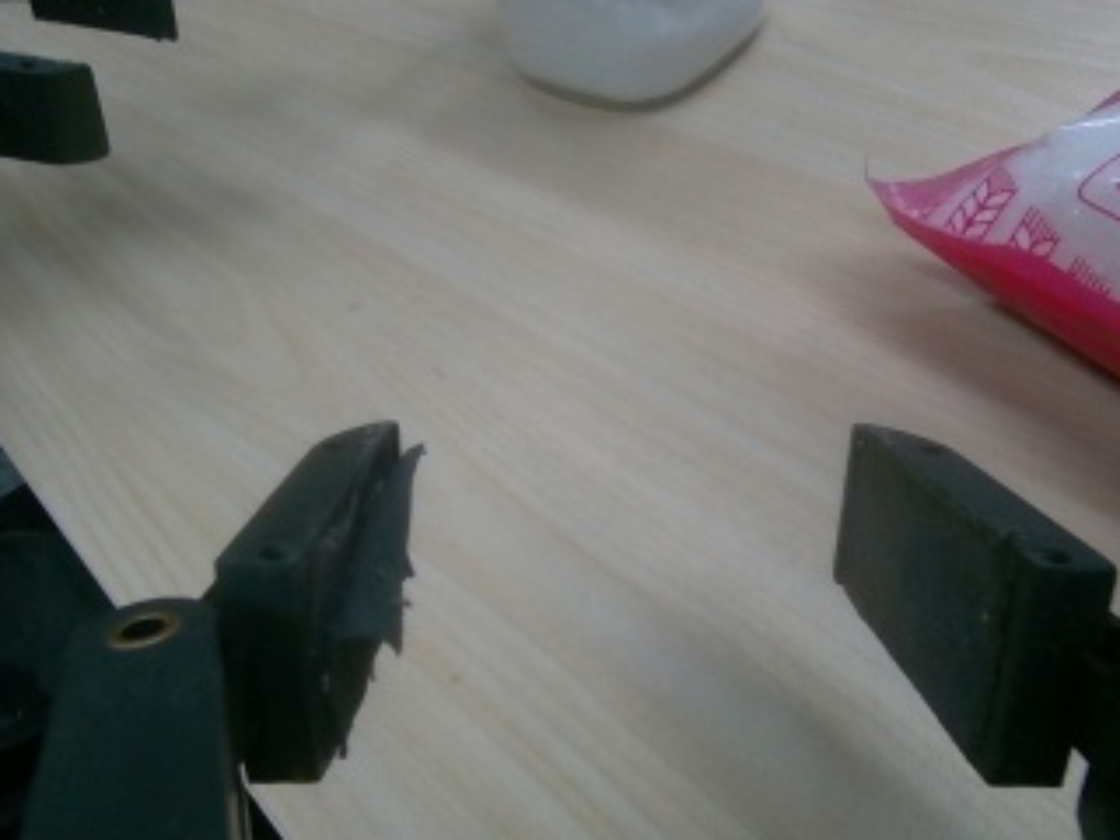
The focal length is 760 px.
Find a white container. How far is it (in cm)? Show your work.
Position in the image: (610, 50)
Edges: (509, 52), (736, 52)
Size in pixels = 736 - 509 = 227 px
Physical size ~ 7.1 cm
Distance = focal length * physical size / size in pixels = 760 * 7.1 / 227 = 23.8 cm
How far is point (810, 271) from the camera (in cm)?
17.9
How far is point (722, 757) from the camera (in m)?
0.122
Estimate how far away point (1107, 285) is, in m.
0.128
